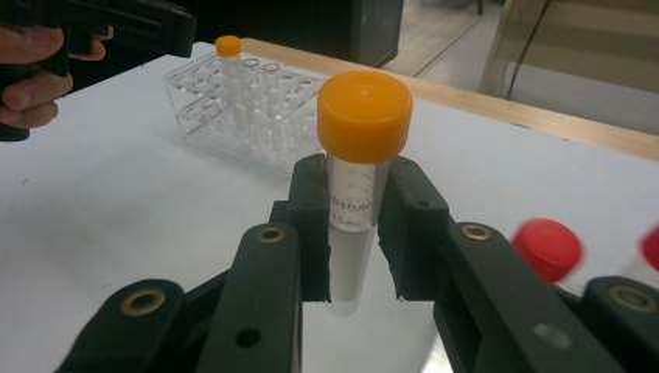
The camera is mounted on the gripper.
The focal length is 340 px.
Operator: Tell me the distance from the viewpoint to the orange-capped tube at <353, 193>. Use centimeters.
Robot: 7.8 cm
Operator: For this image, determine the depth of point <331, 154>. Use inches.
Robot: 2.8 in
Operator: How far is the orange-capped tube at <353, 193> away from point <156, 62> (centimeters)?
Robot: 59.5 cm
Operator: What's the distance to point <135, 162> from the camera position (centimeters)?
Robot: 36.1 cm
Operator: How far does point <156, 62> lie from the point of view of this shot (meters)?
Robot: 0.554 m
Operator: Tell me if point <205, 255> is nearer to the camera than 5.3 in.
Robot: Nope
